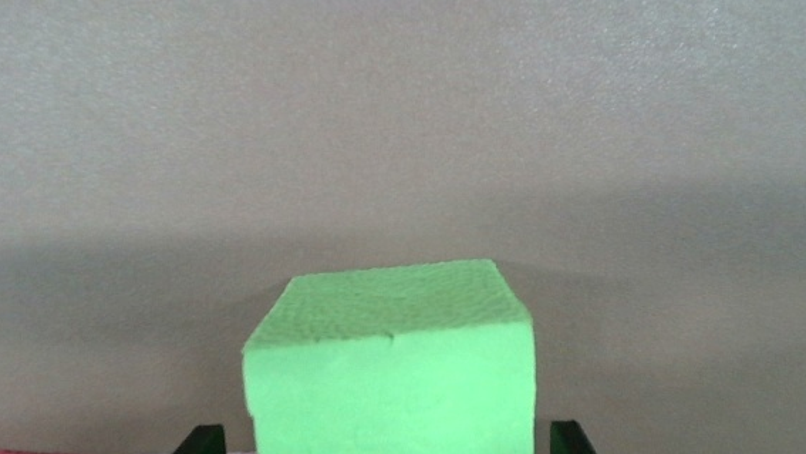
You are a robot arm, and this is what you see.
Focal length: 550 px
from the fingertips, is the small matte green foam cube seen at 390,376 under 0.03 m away no
